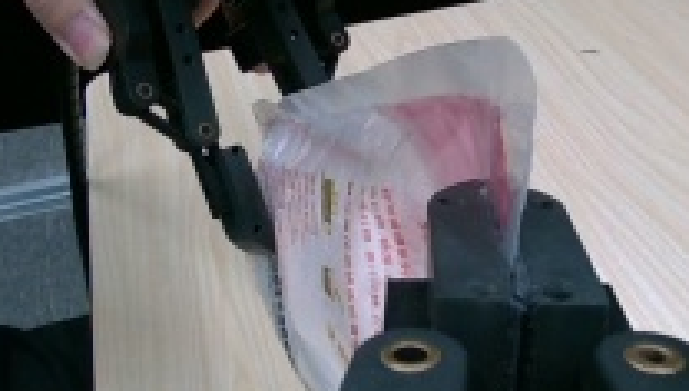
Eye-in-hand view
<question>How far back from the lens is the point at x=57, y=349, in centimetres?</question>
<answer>46.5 centimetres.</answer>
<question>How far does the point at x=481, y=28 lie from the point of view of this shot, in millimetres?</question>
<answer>589 millimetres.</answer>
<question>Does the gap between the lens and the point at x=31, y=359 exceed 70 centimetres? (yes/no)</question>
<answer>No.</answer>
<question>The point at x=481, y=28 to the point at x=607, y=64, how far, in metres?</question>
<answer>0.110 metres.</answer>
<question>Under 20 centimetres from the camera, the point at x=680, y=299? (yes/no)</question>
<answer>No.</answer>
